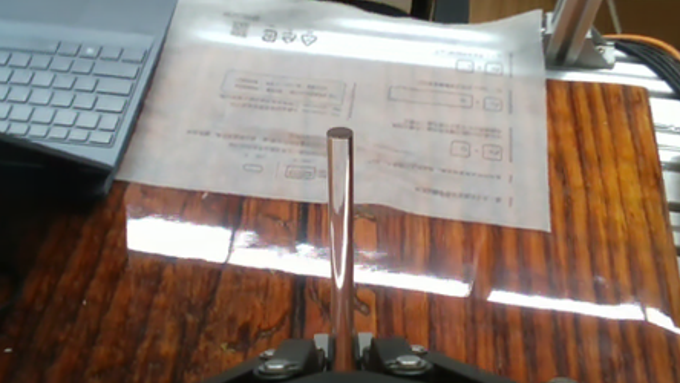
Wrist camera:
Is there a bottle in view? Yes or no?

No.

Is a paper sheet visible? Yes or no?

Yes.

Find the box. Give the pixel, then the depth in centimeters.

Not in this picture.

